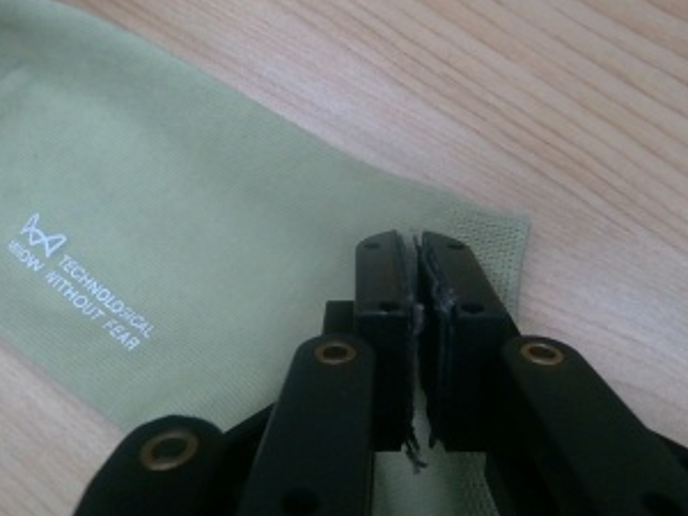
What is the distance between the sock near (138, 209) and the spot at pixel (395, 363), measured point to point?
7.9 cm
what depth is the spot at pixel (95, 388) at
11.0 cm
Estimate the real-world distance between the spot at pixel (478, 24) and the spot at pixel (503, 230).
6.2 cm
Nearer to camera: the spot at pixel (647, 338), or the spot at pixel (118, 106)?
the spot at pixel (647, 338)
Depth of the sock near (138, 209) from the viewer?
12.2 cm
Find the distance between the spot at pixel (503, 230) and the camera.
11.8 cm
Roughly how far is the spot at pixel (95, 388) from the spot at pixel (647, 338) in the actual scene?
12.4 cm
